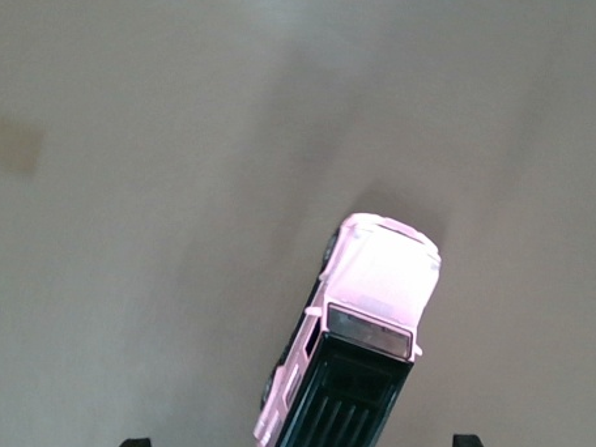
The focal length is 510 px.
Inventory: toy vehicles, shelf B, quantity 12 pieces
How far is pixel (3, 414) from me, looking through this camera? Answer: 25.8 cm
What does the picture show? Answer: A pink toy car with a black roof sits on a plain greyish surface, seen from above.
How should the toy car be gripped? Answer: Gently, across both sides of the body
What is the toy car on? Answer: A plain greyish surface
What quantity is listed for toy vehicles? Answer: 12 pieces
